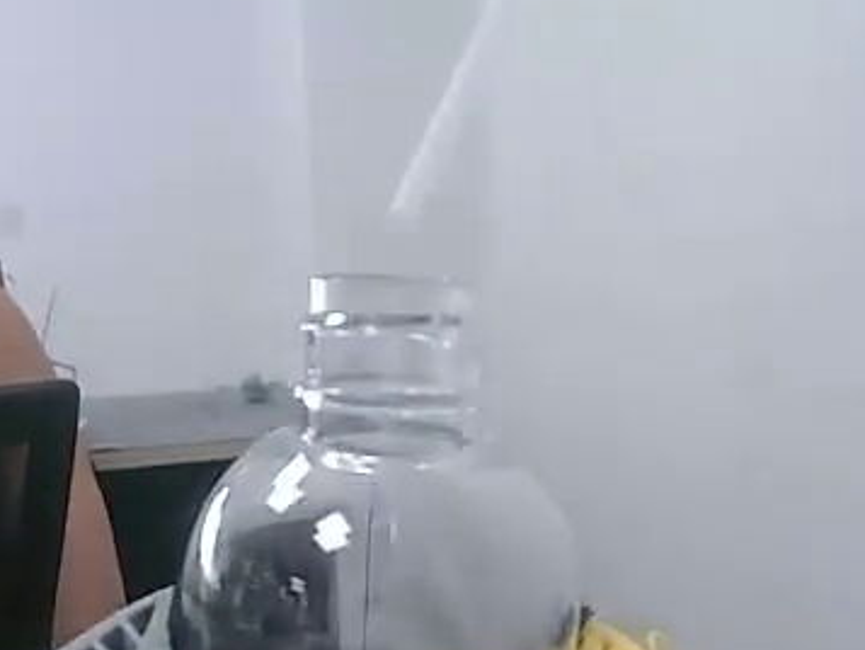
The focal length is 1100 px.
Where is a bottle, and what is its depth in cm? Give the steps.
Location: (381, 578)
Edges: (175, 643), (568, 640)
Apparent size = √((568 - 175)² + (643 - 640)²) = 393 px
True size ≈ 4.2 cm
Depth = focal length · true size / apparent size = 1100 · 4.2 / 393 = 11.8 cm
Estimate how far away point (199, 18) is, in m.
2.036
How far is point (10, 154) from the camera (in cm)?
204.2
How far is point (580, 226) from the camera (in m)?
1.366
